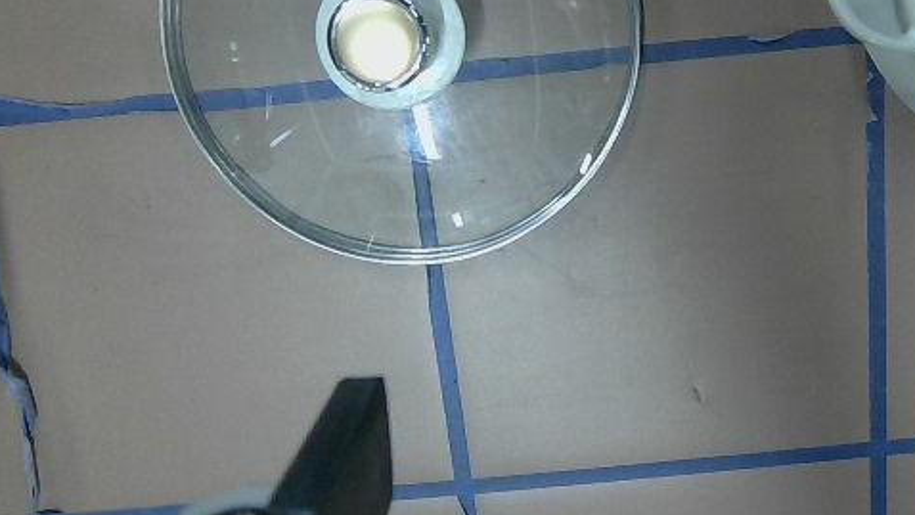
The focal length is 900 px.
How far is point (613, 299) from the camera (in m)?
0.486
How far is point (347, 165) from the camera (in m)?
0.464
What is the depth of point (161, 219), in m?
0.470
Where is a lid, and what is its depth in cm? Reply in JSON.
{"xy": [399, 0], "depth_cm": 39.0}
